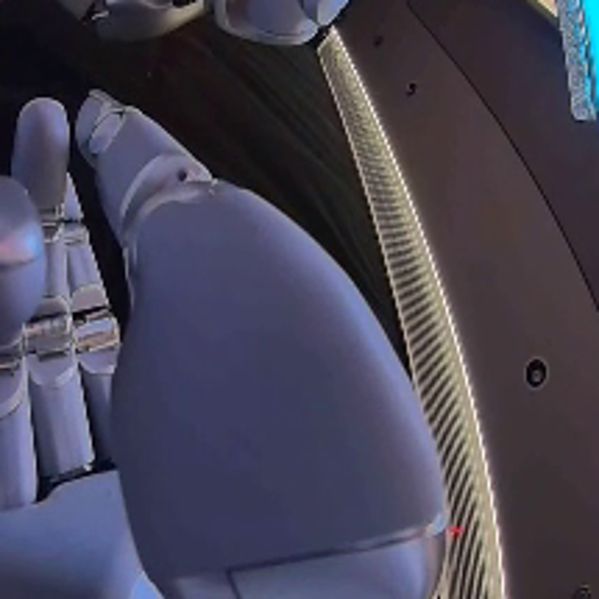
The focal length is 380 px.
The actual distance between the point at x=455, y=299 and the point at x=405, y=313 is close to 0.22 m.
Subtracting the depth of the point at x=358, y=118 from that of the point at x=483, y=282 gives -0.84 m.
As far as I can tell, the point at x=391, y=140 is 2.11 m from the camera.
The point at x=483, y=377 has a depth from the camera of 1.38 m.
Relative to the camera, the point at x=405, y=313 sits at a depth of 1.67 m.
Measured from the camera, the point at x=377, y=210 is 1.99 m away.
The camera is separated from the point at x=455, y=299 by 1.57 m.
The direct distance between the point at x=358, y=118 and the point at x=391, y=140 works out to 0.35 m.
